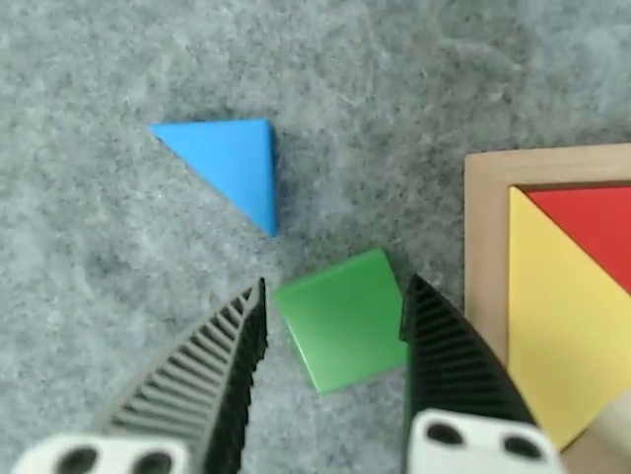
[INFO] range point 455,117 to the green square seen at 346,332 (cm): 6
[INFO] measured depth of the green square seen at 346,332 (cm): 12
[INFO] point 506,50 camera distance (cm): 11
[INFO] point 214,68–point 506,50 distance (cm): 7
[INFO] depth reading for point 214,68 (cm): 12
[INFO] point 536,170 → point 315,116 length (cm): 6
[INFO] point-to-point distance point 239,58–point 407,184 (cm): 6
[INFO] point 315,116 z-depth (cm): 12
